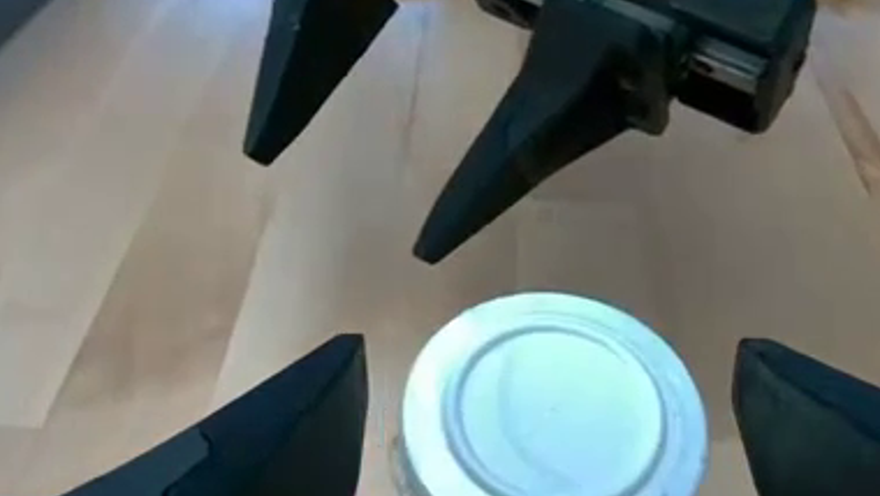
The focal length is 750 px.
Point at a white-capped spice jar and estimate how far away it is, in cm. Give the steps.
Location: (547, 467)
Edge pixels: (394, 471), (705, 471)
Size in pixels = 705 - 394 = 311 px
Real size ≈ 4.4 cm
Depth = focal length × real size / size in pixels = 750 × 4.4 / 311 = 10.6 cm
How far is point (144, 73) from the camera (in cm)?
34.5
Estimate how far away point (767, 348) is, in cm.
10.0
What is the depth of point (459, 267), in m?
0.27
